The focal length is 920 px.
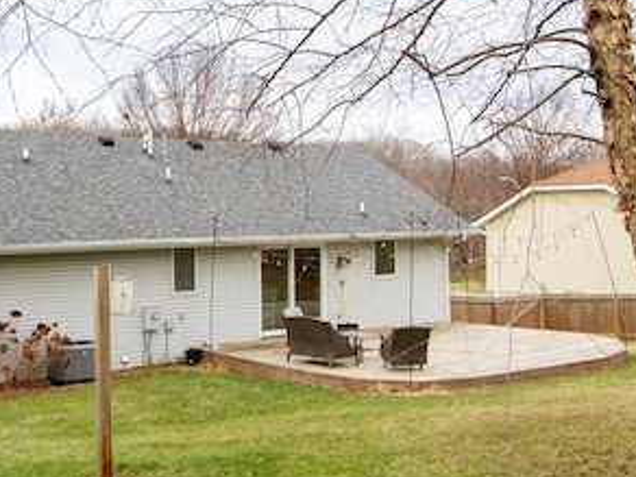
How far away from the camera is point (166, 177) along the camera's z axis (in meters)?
20.7

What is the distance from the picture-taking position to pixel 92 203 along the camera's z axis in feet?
61.4

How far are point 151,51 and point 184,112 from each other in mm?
1011

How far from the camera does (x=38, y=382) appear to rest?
54.0 ft

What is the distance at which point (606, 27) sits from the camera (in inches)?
201

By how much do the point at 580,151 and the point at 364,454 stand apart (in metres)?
3.50

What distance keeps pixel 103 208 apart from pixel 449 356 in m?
7.56

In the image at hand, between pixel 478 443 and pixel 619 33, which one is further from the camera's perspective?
pixel 478 443

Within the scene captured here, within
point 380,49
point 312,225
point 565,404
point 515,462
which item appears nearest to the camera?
point 380,49

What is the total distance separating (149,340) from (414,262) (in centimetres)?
702

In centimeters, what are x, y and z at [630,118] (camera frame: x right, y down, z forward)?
(167, -64, 507)

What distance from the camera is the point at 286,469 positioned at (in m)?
8.00

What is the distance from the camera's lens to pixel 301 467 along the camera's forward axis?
26.5 ft

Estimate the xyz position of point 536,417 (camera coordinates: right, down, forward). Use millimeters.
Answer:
(2393, 1967, 10215)

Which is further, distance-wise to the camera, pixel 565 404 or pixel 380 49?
pixel 565 404

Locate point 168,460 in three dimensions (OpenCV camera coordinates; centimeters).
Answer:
(-141, 210, 855)

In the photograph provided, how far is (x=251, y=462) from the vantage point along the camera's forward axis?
828 centimetres

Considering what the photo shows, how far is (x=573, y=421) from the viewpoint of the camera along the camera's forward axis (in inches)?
384

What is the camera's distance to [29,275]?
16.8 meters

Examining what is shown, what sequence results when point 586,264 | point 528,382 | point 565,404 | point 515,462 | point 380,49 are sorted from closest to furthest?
point 380,49, point 515,462, point 565,404, point 528,382, point 586,264

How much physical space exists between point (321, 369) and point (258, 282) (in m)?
4.44

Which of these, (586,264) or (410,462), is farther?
(586,264)

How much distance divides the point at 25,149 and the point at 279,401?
9443mm
